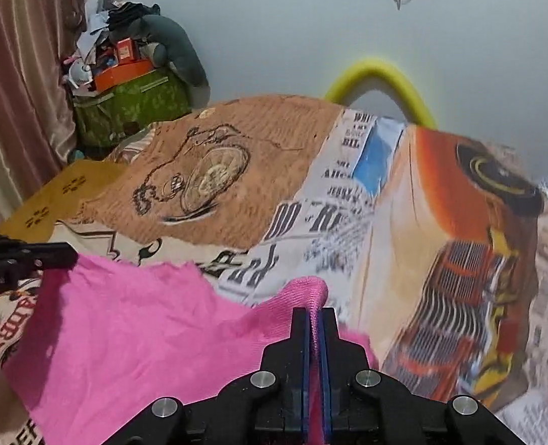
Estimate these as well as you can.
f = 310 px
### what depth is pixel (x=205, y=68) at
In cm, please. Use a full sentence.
The estimated depth of pixel (x=205, y=68) from the camera is 144.1 centimetres.

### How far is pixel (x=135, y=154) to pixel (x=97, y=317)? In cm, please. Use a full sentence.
distance from pixel (x=135, y=154) to pixel (x=97, y=317) is roughly 72.3 centimetres

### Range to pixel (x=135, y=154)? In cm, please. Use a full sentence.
Pixel (x=135, y=154) has a depth from the camera of 82.4 centimetres.

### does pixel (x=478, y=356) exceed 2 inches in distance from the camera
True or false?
true

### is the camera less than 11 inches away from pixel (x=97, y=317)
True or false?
true

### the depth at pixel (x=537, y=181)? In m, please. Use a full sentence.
The estimated depth of pixel (x=537, y=181) from the camera is 0.348 metres.

